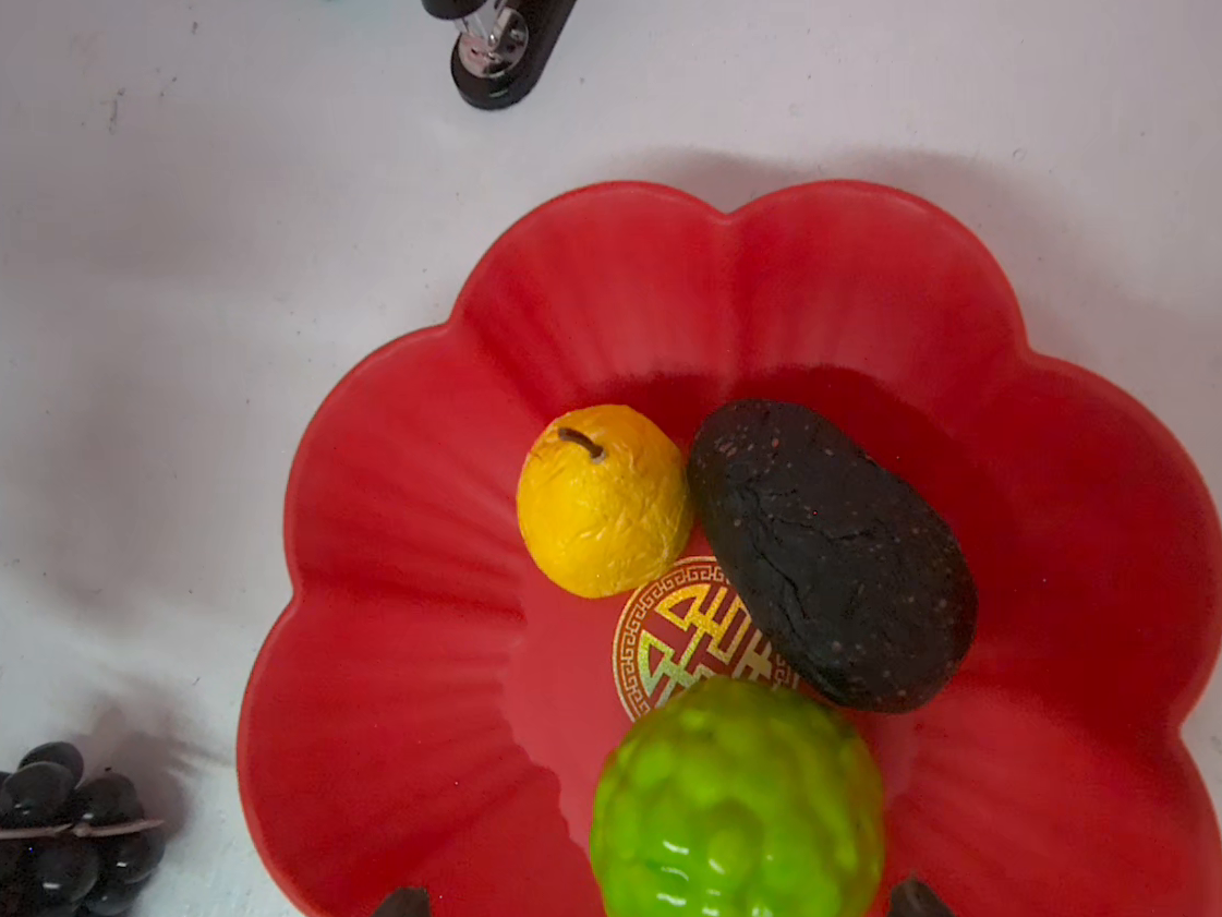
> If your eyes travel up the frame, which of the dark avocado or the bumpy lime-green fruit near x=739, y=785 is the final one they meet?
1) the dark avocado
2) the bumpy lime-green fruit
1
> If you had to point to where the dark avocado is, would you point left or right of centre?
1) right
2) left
1
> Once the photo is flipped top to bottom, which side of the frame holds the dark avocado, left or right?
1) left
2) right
2
